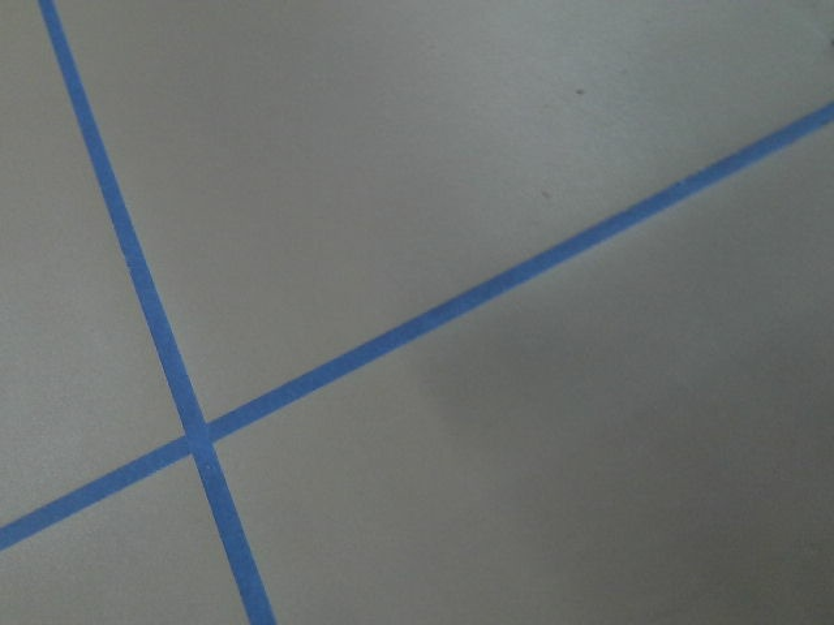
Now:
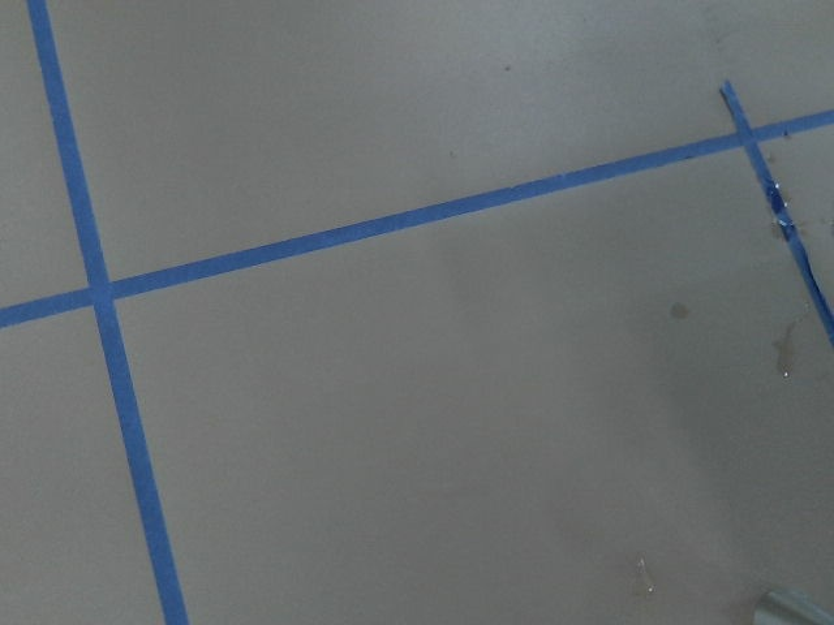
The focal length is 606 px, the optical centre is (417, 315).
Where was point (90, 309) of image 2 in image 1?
[189, 459]
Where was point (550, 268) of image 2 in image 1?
[703, 288]
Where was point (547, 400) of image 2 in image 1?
[757, 450]
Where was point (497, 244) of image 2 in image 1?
[628, 276]
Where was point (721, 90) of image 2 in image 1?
[832, 41]
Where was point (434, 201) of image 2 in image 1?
[539, 248]
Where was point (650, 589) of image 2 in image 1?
out of view
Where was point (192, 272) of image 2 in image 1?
[290, 393]
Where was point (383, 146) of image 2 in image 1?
[467, 207]
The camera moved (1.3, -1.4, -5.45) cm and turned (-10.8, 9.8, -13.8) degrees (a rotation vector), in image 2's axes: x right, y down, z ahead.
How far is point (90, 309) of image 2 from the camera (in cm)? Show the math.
Match in image 1: (189, 459)
Lens distortion: small
Without the rotation = (189, 459) rotated by (10.8, -9.8, 13.8) degrees = (51, 275)
Disparity in x = 51 - 90 = -39 px
Pixels from centre = 51 - 417 = -366 px
Depth = (focal length × move right - pixels from centre × move ahead) / disparity = (606 × 1.3 - (-366) × (-5.45)) / (-39) = (787.8 - 1994.7) / (-39) = -1206.9 / (-39) = 30.9 cm
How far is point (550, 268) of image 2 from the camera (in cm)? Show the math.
Match in image 1: (703, 288)
Lens distortion: small
Without the rotation = (703, 288) rotated by (10.8, -9.8, 13.8) degrees = (600, 232)
Disparity in x = 600 - 550 = 50 px
Pixels from centre = 600 - 417 = 183 px
Depth = (focal length × move right - pixels from centre × move ahead) / disparity = (606 × 1.3 - 183 × (-5.45)) / 50 = (787.8 - (-997.35)) / 50 = 1785.15 / 50 = 35.7 cm
